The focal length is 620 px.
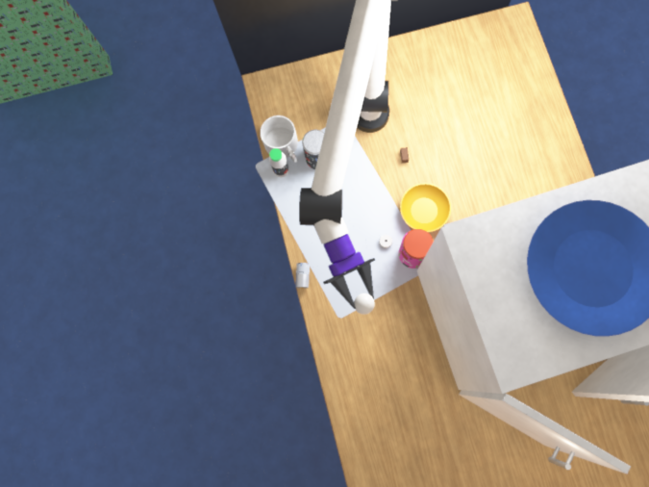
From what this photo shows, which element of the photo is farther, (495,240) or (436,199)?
(436,199)

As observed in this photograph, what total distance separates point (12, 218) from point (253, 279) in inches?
41.44

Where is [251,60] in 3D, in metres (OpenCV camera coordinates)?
(-0.213, -0.536, 1.825)

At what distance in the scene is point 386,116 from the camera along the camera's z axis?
5.367 ft

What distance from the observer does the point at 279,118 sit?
161.9 centimetres

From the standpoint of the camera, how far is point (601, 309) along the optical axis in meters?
1.077

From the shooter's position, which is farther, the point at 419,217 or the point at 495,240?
the point at 419,217

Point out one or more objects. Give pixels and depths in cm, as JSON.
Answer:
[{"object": "plate", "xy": [596, 268], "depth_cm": 109.4}, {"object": "ball", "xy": [363, 303], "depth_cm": 127.0}, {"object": "battery", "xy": [302, 275], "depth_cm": 155.8}]

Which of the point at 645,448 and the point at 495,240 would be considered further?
the point at 645,448

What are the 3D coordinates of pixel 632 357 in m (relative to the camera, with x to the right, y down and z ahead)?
(0.684, 0.253, 1.370)

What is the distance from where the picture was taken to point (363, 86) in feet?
4.069

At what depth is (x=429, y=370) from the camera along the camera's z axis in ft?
5.008

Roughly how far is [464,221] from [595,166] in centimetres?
172.0

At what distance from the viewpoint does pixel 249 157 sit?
266.1 centimetres

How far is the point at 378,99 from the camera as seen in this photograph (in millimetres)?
1524

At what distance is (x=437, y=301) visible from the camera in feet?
4.629

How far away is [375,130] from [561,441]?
89.1cm

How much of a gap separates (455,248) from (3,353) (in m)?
2.120
